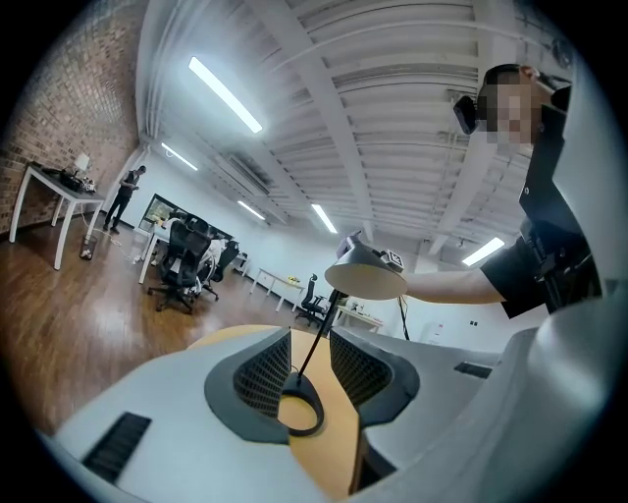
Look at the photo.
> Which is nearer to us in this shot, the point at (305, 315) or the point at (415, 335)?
The point at (415, 335)
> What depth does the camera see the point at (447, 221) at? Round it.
1.9 m
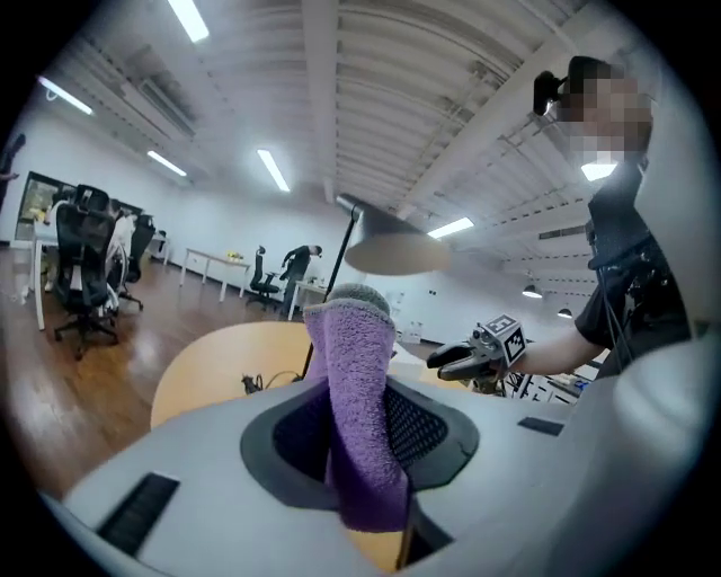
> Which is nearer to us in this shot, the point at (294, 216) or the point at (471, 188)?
The point at (471, 188)
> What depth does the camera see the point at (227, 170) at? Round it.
3.2 m
